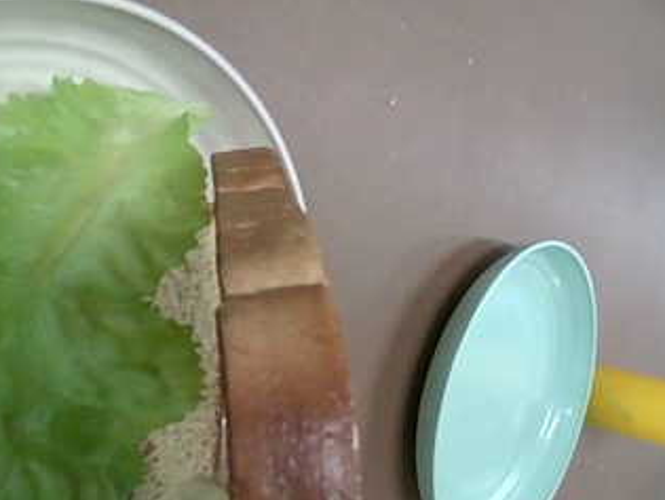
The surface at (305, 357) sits 12.7 cm from the camera.
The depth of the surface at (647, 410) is 60.4 cm.
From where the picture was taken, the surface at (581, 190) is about 58.8 cm away.
